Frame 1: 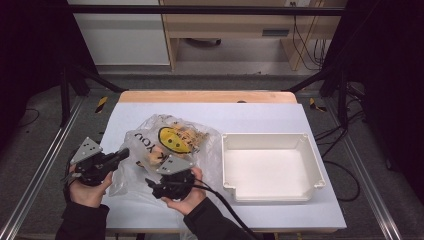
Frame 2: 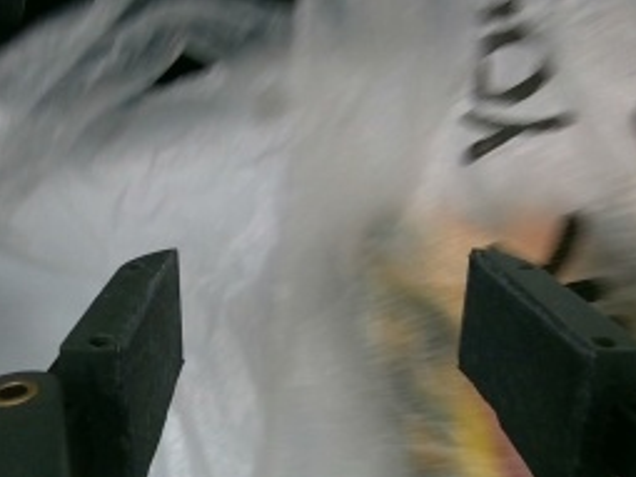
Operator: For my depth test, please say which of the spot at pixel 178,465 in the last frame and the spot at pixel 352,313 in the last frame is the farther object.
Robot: spot at pixel 352,313 in the last frame
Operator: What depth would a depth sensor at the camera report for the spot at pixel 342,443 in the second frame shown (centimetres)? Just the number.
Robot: 20.4
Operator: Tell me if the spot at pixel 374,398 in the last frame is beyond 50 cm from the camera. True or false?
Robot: False.
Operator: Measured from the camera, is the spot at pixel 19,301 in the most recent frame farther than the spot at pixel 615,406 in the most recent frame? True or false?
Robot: True.
